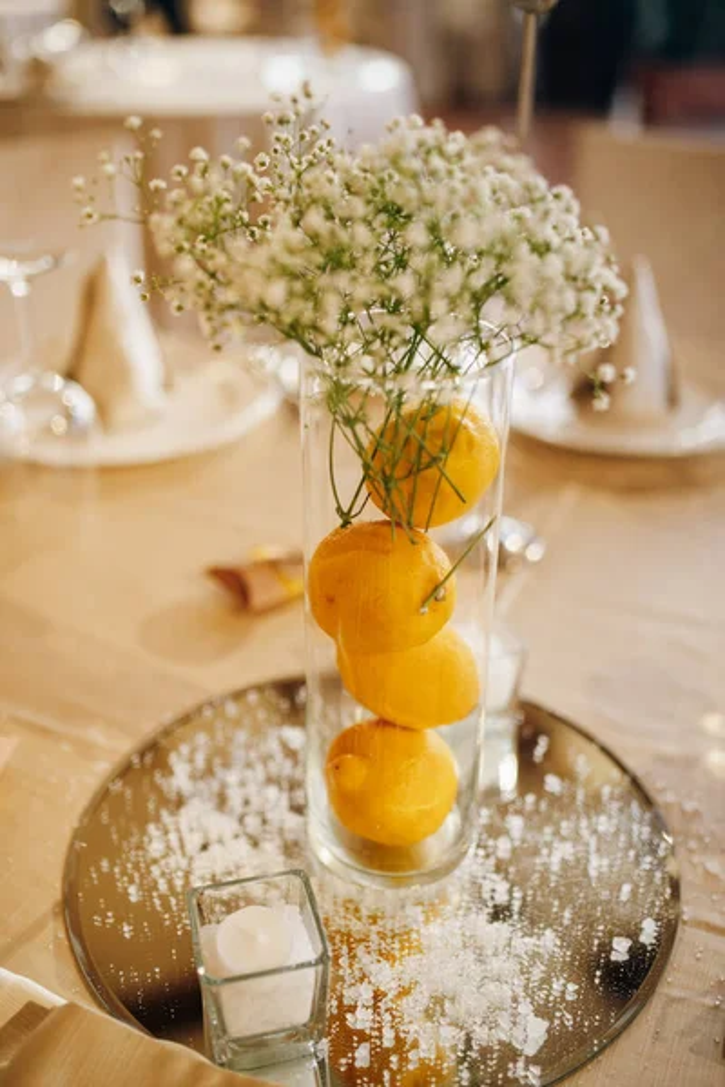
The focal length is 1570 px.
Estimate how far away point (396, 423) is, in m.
0.692
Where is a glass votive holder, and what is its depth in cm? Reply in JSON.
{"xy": [260, 968], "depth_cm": 68.3}
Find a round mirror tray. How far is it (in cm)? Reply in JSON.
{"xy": [412, 946], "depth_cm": 75.3}
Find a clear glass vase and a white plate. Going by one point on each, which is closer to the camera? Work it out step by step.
Clear glass vase: pixel (399, 607), depth ≈ 72.0 cm
White plate: pixel (180, 424), depth ≈ 123.7 cm
Depths: 72.0 < 123.7
Closer: clear glass vase
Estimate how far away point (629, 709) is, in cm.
93.2
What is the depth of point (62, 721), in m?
0.915
